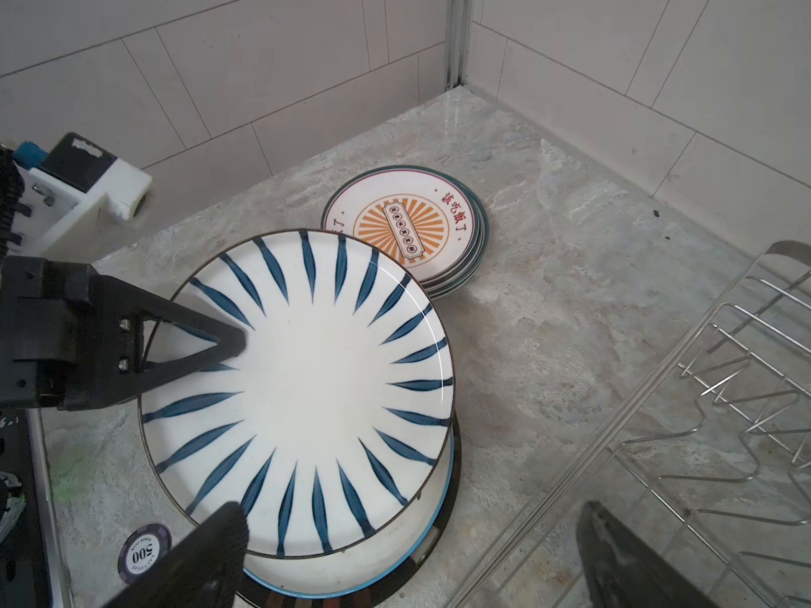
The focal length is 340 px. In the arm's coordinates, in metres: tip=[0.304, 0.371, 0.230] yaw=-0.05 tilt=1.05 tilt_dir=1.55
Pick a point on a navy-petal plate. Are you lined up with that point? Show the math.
Navy-petal plate: pixel (306, 431)
Spot straight below the gripper: (409, 552)
Error right in the picture: about -0.068 m
Error up in the picture: about 0.064 m
Picture right, in the arm's axes = (cos(yaw), sin(yaw)) = (cos(-0.05), sin(-0.05)) = (0.999, -0.050)
Picture up, in the arm's axes = (-sin(yaw), cos(yaw)) = (0.050, 0.999)
Move = error right * picture right + error up * picture up = -0.068 * (0.999, -0.050) + 0.064 * (0.050, 0.999) = (-0.065, 0.067) m
New position = tip + move = (0.304, 0.371) + (-0.065, 0.067) = (0.239, 0.438) m
Length of the move = sqrt((-0.065)^2 + 0.067^2) = 0.093 m
Lined up (within 0.02 m)? 0.093 >= 0.02, so no
